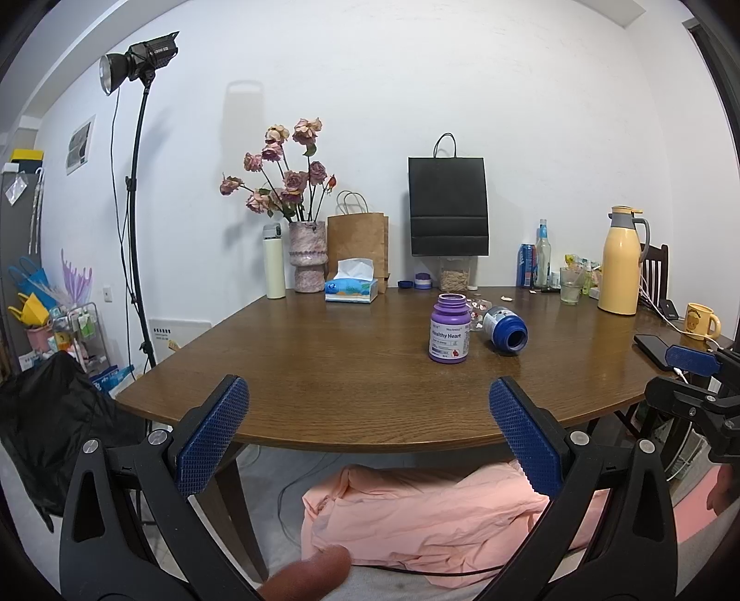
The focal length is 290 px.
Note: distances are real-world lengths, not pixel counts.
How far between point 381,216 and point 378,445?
2.579 feet

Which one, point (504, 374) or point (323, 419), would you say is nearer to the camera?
point (323, 419)

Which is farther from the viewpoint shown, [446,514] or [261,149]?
[261,149]

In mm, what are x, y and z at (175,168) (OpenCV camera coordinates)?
(-858, -562, 970)

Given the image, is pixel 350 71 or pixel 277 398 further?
pixel 350 71

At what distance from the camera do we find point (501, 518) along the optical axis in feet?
0.66

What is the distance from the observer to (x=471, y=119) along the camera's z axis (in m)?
0.89

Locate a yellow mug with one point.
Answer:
(701, 321)

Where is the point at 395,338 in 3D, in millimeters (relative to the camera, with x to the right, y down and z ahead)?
(53, 84, 538)

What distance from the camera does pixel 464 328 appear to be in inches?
16.06

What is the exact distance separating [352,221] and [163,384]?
76.5 cm

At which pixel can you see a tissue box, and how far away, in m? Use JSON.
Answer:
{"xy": [352, 291], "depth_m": 0.798}

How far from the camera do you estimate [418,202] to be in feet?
2.85

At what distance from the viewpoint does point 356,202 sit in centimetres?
98.1

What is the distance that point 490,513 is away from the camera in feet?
0.67

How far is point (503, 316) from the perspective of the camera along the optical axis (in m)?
0.45

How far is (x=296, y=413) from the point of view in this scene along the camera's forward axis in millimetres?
303

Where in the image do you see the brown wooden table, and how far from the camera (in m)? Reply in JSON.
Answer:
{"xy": [324, 361], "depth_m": 0.444}

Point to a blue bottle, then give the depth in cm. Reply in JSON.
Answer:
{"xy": [507, 328], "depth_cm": 42.7}

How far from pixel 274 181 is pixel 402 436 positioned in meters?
0.98

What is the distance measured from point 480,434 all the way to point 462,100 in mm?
1112

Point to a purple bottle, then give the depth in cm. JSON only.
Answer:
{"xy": [449, 335], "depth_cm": 41.0}
